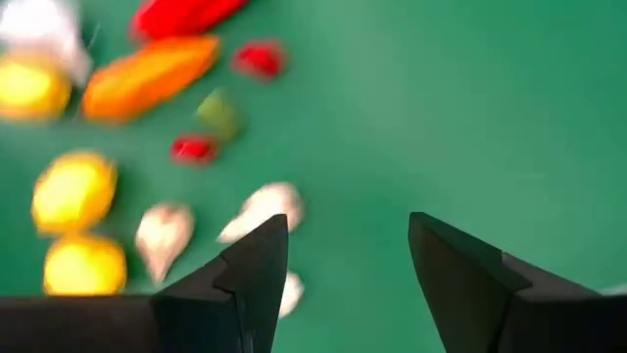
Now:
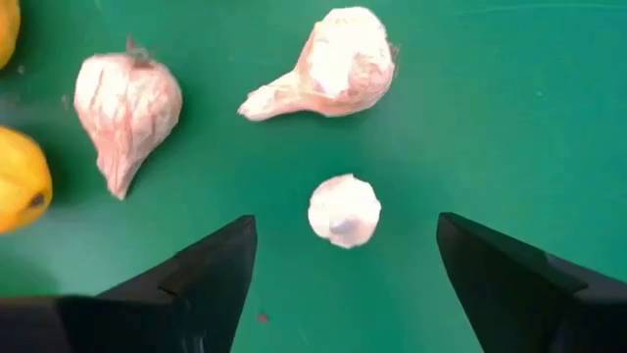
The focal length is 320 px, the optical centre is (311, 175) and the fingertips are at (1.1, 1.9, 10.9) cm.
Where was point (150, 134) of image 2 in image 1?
[172, 252]
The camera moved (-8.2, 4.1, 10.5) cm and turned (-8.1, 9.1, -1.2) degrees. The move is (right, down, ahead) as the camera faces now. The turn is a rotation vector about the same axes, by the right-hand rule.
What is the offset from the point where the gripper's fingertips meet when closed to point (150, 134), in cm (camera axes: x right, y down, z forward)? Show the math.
In image 1: (172, 252)
Lens distortion: small
Without the rotation = (172, 252) rotated by (8.1, -9.1, 1.2) degrees = (110, 206)
Parallax in y = 206 - 134 = 72 px
Pixels from centre = 206 - 175 = 31 px
Depth = (focal length · move down - pixels from centre · move ahead) / parallax = (320 · 4.1 - 31 · 10.5) / 72 = (1312 - 325.5) / 72 = 986.5 / 72 = 13.7 cm
Right of the camera = (x - centre x) · depth / focal length = (150 - 311) · 13.7 / 320 = -6.9 cm
Down from the camera = (y - centre y) · depth / focal length = (134 - 175) · 13.7 / 320 = -1.8 cm
From the fingertips = (right, down, depth) - fingertips = (-6.9, -1.8, 13.7) - (1.1, 1.9, 10.9) = (-8.0, -3.7, 2.8) cm
Between the fingers? no
